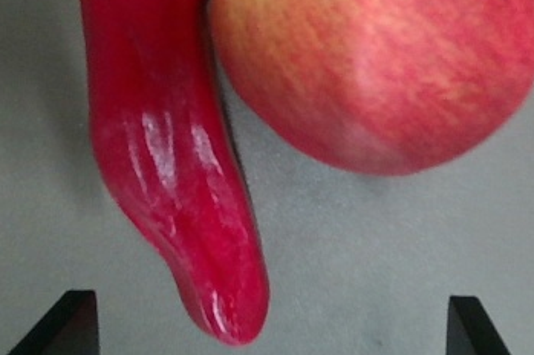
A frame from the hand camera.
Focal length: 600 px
<question>If the chili pepper at pixel column 173, row 140 tows the pomegranate behind it, which way is the pair heading in the image, left or right?</question>
<answer>left</answer>
<question>If the image is cropped to the columns between its right edge and the chili pepper at pixel column 173, row 140's center, is the pomegranate's center inside the crop?</question>
<answer>yes</answer>
